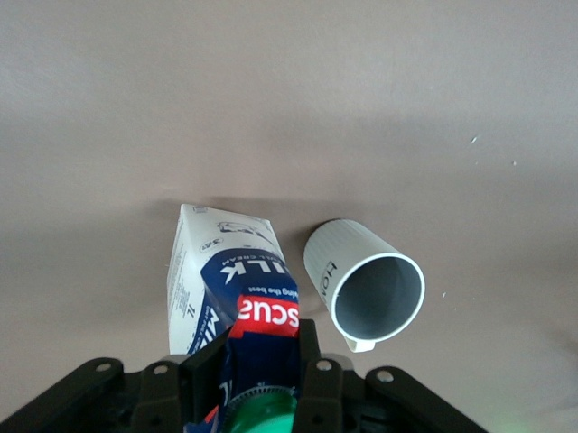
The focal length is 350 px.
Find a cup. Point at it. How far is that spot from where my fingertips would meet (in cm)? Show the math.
Where the fingertips would meet: at (269, 352), depth: about 16.4 cm
Cup: at (380, 279), depth: about 34.4 cm
Ahead = object depth - fingertip depth = 34.4 - 16.4 = 18.0 cm
Right of the fingertips: about 9.8 cm
Down from the fingertips: about -0.4 cm
Straight-line distance = sqrt(ahead^2 + right^2 + down^2) = sqrt(18.0^2 + 9.8^2 + (-0.4)^2) = 20.5 cm
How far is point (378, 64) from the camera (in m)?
0.320
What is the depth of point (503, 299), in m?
0.450
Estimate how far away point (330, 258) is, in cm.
30.2
